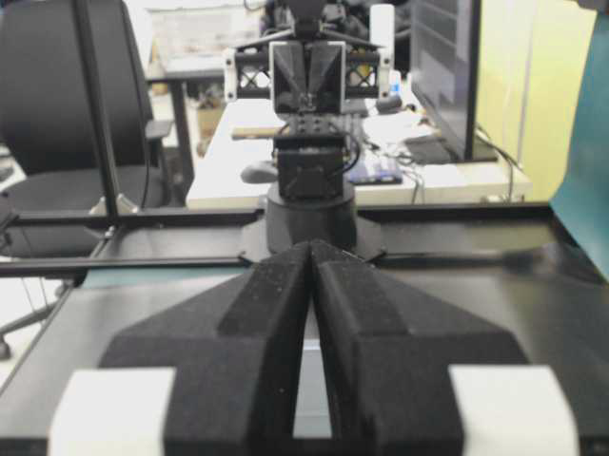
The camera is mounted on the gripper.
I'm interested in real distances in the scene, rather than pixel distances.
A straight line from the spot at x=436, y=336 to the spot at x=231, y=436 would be 0.031 m long.
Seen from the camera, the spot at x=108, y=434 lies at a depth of 0.075 m.
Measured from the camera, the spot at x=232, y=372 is 0.079 m away.
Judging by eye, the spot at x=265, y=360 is 0.083 m from the camera.
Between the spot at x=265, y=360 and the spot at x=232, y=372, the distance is 0.005 m.
